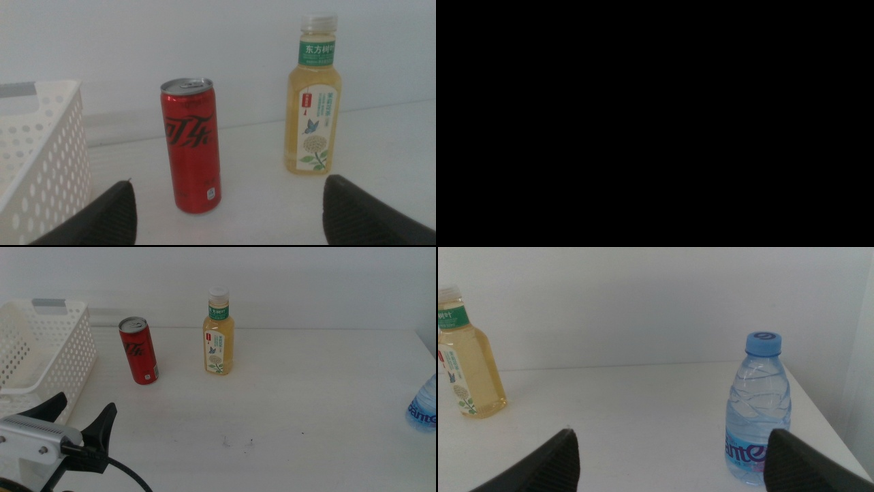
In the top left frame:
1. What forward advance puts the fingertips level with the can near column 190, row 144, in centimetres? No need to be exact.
18 centimeters.
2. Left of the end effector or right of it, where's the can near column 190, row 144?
Left.
